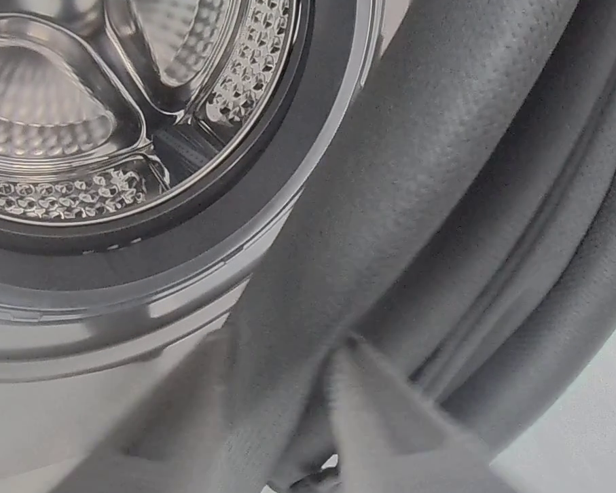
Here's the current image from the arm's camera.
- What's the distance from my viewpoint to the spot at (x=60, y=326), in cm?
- Somewhere near 21.3 centimeters.
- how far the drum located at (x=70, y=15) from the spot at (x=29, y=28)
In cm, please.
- Roughly 4.9 centimeters.
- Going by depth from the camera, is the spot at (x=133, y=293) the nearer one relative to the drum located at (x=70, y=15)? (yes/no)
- yes
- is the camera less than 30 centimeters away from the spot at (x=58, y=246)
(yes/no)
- yes
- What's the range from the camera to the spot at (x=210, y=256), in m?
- About 0.273 meters.
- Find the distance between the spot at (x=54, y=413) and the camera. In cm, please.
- Looks like 26.3 centimeters.
